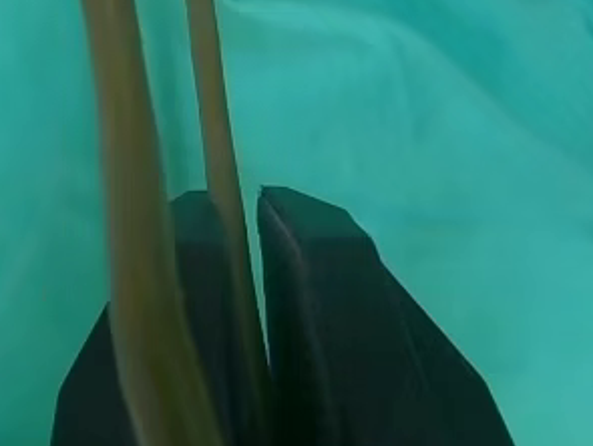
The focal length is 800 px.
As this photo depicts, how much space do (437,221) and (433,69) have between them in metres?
0.034

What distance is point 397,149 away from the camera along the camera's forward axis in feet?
0.552

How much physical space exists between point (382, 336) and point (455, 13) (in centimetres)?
12.1

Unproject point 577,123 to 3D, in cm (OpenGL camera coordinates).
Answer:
(5.8, 2.1, -17.4)

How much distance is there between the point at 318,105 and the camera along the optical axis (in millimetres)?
168

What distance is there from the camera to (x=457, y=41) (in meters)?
0.176

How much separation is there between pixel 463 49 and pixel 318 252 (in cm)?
10.9

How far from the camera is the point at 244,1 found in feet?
0.527

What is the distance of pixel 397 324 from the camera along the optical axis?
73mm

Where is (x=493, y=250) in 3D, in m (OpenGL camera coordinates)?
(0.038, -0.005, -0.164)

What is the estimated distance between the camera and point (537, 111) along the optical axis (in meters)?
0.174

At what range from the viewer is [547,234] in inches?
6.62

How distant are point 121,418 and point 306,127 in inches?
4.31

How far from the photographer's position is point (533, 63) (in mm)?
174

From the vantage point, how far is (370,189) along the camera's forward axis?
166 millimetres

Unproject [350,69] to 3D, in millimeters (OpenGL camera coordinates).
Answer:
(11, 33, -170)
